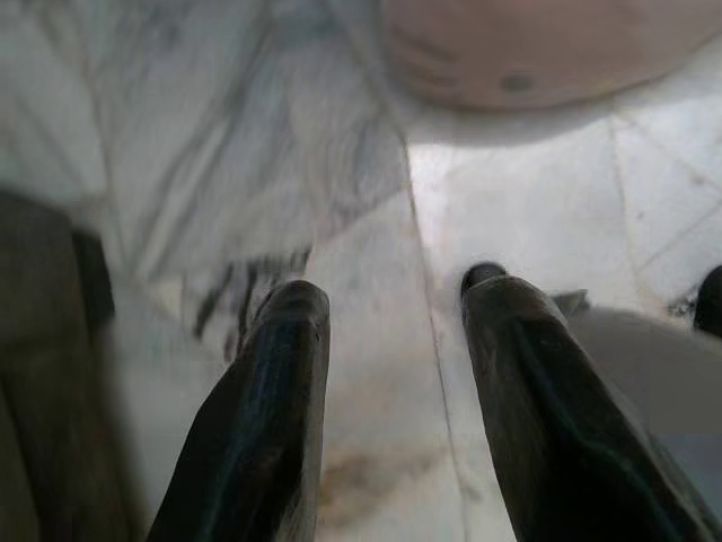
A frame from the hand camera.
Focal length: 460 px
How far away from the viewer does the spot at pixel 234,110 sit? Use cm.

I'd estimate 63.1 cm.

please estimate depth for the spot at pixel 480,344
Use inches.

I'd estimate 3.5 in.

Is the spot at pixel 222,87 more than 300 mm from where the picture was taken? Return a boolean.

true

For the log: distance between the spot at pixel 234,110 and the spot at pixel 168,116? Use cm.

They're about 9.7 cm apart.

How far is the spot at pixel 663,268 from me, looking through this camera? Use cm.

I'd say 57.5 cm.

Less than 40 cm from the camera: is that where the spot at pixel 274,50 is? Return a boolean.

false

